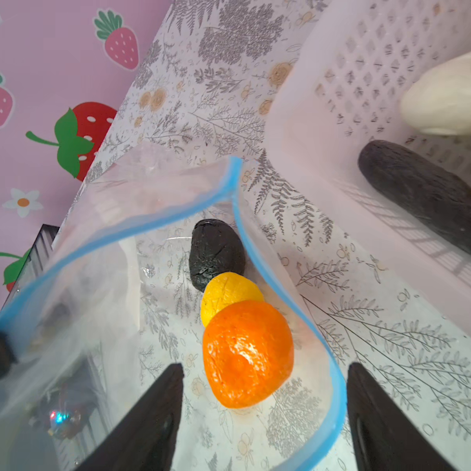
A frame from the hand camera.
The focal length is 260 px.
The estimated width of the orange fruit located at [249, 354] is 5.6 cm.
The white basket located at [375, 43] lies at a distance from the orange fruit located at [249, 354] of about 20.1 cm.
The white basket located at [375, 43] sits 17.2 cm from the camera.
